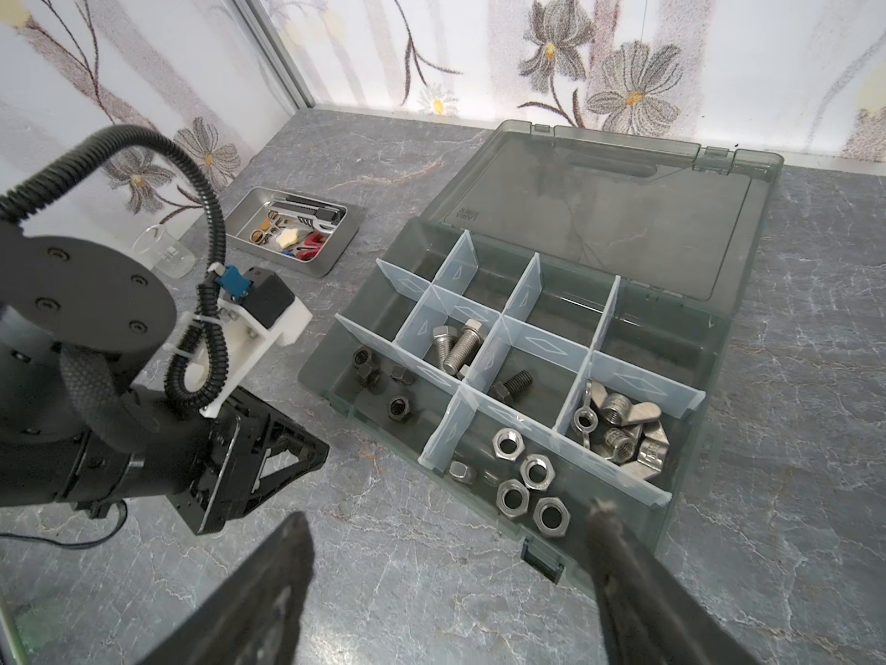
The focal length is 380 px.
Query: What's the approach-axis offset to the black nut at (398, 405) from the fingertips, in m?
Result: Approximately 0.22 m.
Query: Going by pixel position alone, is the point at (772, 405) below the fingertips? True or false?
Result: False.
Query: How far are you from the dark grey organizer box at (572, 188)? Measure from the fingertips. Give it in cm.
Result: Approximately 40 cm.
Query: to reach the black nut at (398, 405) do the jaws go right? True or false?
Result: False.
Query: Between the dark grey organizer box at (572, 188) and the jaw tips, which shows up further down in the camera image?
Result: The jaw tips.
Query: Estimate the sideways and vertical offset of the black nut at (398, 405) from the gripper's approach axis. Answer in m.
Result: Left by 0.04 m; down by 0.13 m.
